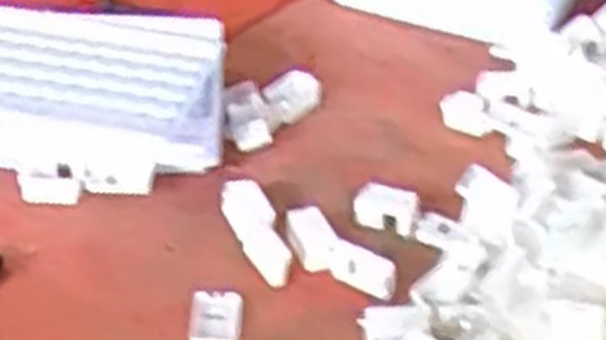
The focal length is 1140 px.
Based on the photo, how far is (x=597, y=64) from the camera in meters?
0.56

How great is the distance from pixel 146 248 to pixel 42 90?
0.09m

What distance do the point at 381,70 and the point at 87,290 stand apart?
8.52 inches

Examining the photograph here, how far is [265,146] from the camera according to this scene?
523mm

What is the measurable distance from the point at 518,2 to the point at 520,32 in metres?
0.02

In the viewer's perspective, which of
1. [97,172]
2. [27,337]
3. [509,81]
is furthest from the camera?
[509,81]

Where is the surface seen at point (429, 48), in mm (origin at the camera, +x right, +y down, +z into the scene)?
(68, -65, 611)

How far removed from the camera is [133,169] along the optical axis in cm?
48.2

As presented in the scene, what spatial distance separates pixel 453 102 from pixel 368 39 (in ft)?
0.29

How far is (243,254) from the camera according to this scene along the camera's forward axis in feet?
1.52

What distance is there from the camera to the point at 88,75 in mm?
519

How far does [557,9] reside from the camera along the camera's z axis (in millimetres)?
603

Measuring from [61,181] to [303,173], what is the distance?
10.6cm

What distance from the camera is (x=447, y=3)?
2.033 feet

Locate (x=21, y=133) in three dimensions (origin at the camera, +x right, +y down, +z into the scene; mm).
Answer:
(-118, -15, 480)

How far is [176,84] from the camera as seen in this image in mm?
512

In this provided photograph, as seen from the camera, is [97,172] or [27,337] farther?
[97,172]

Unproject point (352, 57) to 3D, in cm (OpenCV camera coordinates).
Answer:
(2.7, -6.1, 61.4)

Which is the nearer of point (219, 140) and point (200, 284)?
point (200, 284)

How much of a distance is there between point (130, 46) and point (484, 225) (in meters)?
0.19

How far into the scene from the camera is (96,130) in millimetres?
473

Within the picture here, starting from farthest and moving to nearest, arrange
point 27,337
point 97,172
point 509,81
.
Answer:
point 509,81
point 97,172
point 27,337
